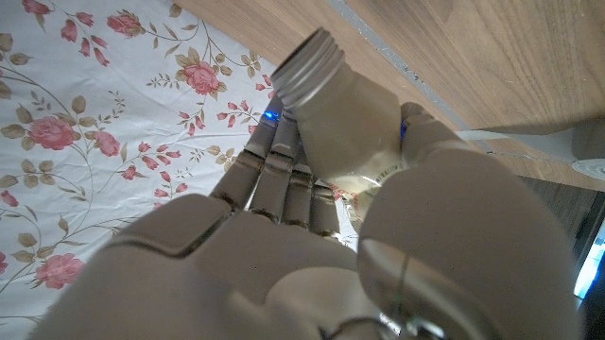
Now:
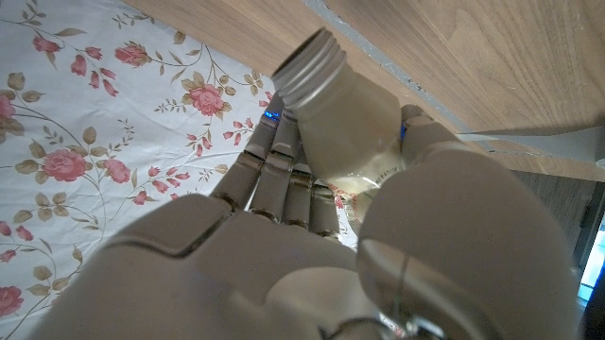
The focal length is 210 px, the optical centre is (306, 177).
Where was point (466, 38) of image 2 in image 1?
[463, 22]
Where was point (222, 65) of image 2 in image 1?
[219, 43]
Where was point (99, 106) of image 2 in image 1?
[89, 75]
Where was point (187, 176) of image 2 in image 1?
[178, 154]
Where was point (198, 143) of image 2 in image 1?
[191, 121]
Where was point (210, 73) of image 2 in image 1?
[206, 50]
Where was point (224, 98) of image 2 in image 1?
[219, 78]
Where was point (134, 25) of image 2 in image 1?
out of view
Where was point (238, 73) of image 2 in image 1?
[235, 52]
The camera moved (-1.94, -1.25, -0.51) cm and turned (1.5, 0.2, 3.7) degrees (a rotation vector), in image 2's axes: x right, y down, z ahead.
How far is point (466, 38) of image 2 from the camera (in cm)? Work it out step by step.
Same point in image 1: (463, 22)
Lens distortion: small, but non-square pixels can throw off triangulation
Depth by eye ≈ 20.6 cm
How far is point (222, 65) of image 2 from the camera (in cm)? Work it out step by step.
Same point in image 1: (219, 43)
Lens distortion: small, but non-square pixels can throw off triangulation
Depth by eye ≈ 42.7 cm
